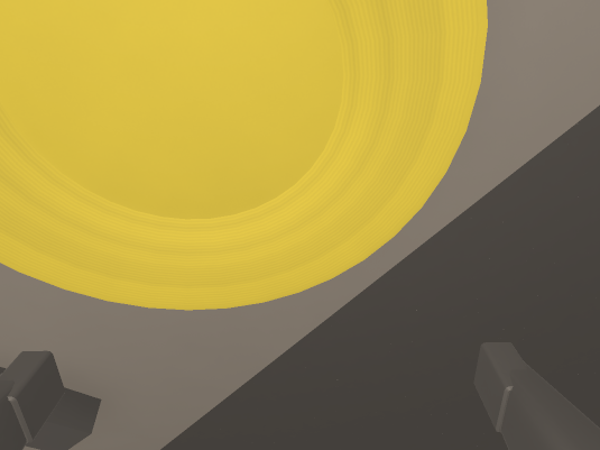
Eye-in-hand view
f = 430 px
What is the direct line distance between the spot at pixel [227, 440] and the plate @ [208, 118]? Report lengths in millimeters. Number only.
2661
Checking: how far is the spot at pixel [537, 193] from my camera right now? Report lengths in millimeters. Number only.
1435
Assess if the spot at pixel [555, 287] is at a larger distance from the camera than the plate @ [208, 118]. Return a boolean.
True
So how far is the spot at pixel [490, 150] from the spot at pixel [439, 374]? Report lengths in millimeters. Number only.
2207
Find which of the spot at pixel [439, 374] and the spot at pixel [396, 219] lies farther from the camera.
spot at pixel [439, 374]
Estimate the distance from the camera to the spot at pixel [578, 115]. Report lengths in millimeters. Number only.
197
